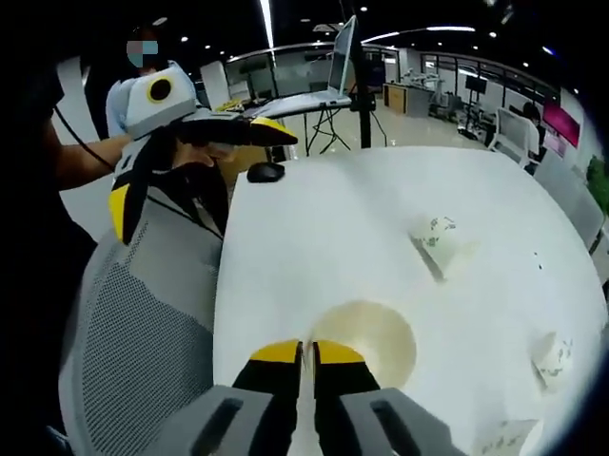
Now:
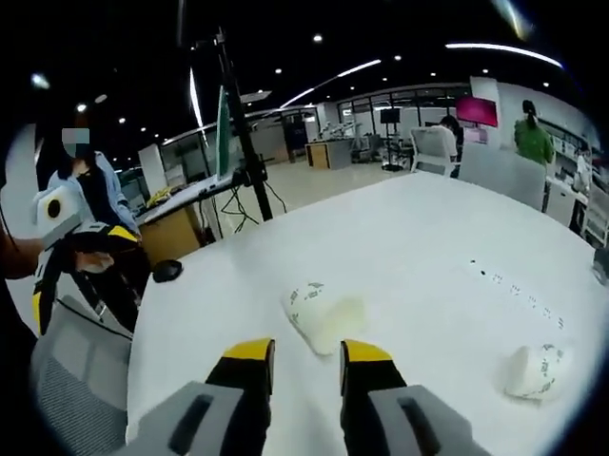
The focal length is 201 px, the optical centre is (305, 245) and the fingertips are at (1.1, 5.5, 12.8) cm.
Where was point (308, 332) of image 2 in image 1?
[440, 256]
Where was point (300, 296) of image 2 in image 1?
[440, 225]
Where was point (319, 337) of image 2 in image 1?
[449, 262]
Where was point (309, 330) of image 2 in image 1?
[445, 254]
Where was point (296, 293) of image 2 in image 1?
[436, 221]
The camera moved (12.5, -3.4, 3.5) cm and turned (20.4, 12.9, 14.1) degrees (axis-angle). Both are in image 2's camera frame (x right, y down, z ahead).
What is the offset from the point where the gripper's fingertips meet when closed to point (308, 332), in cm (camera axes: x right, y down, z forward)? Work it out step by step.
Same point in image 1: (440, 256)
Lens distortion: too large to triangulate
Estimated depth ≈ 19.1 cm
Right of the camera ≈ 0.3 cm
Down from the camera ≈ 9.0 cm
From the fingertips = (right, down, depth) - fingertips = (0.3, 9.0, 19.1) - (1.1, 5.5, 12.8) = (-0.8, 3.5, 6.3) cm
Between the fingers? no
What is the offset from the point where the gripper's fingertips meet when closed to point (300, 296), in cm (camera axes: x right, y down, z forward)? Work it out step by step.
Same point in image 1: (440, 225)
Lens distortion: too large to triangulate
Estimated depth ≈ 21.4 cm
Right of the camera ≈ -0.6 cm
Down from the camera ≈ 5.7 cm
From the fingertips = (right, down, depth) - fingertips = (-0.6, 5.7, 21.4) - (1.1, 5.5, 12.8) = (-1.7, 0.2, 8.6) cm
Between the fingers? no
